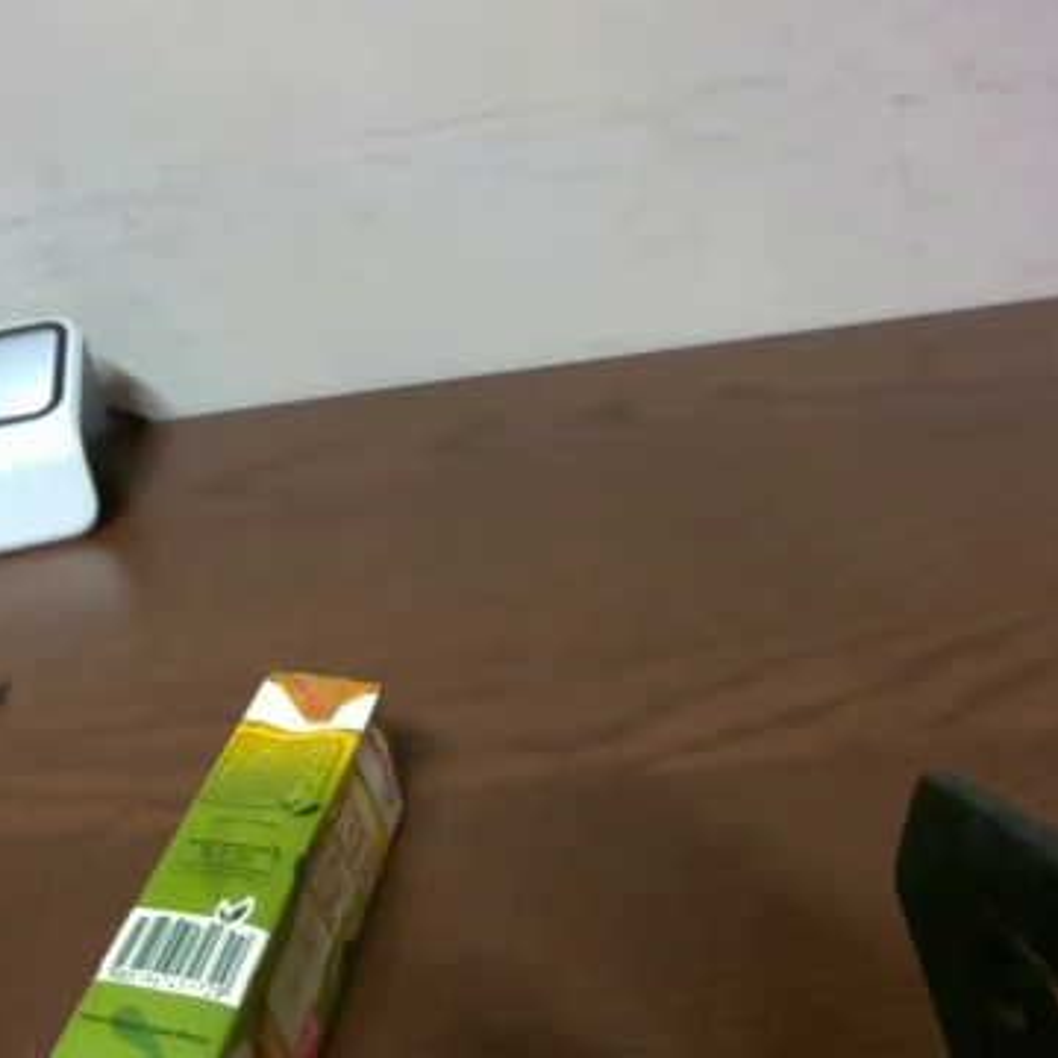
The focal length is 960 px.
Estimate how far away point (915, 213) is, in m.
0.561
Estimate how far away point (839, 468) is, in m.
0.457
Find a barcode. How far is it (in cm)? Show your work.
Position in the image: (180, 953)
Edge pixels: (175, 991), (191, 914)
Size in pixels = √((191 − 175)² + (991 − 914)²) = 79 px
Real size ≈ 1.8 cm
Distance = focal length × real size / size in pixels = 960 × 1.8 / 79 = 21.9 cm
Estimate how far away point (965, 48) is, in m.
0.515
